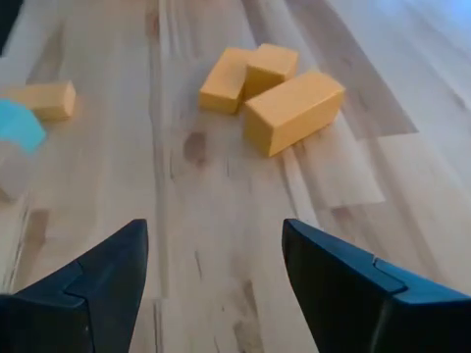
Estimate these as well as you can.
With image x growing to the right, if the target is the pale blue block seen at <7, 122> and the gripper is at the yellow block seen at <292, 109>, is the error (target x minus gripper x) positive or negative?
negative
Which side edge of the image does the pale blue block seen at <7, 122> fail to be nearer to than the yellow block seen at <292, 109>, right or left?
right
